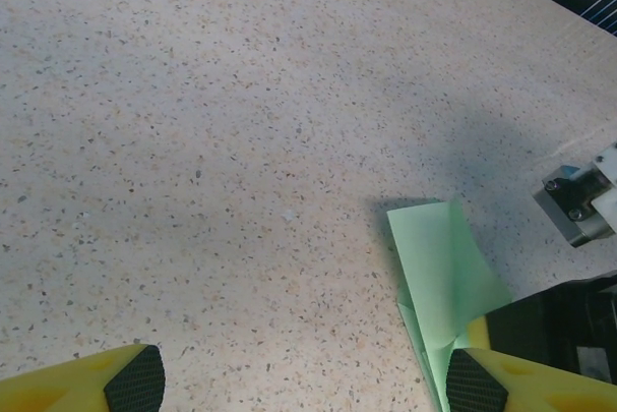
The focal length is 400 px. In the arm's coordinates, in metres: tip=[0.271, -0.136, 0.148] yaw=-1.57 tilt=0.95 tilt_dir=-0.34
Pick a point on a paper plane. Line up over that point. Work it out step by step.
Paper plane: at (438, 273)
Going straight down, the gripper lands at: (198, 376)
Error right in the picture ~ 0.170 m
Error up in the picture ~ 0.075 m
Picture right, in the arm's axes = (cos(yaw), sin(yaw)) = (cos(-1.57), sin(-1.57)) = (0.001, -1.000)
Picture up, in the arm's axes = (-sin(yaw), cos(yaw)) = (1.000, 0.001)
Move = error right * picture right + error up * picture up = 0.170 * (0.001, -1.000) + 0.075 * (1.000, 0.001) = (0.075, -0.170) m
Goal = tip + move = (0.271, -0.136) + (0.075, -0.170) = (0.346, -0.306) m
Length of the move = sqrt(0.075**2 + (-0.170)**2) = 0.186 m
Lined up before the move (within 0.02 m)? 0.186 >= 0.02, so no
